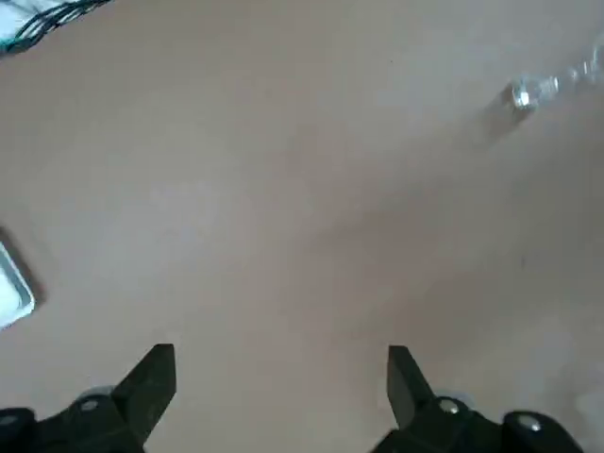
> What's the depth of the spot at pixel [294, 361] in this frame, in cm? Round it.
64 cm
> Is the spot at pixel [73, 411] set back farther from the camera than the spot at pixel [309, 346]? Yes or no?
no
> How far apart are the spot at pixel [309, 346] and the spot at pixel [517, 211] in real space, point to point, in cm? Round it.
44 cm
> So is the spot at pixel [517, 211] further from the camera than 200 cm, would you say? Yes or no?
no
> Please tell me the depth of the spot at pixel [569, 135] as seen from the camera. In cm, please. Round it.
63 cm
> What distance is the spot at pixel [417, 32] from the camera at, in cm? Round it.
60 cm
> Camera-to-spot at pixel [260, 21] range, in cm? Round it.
58 cm
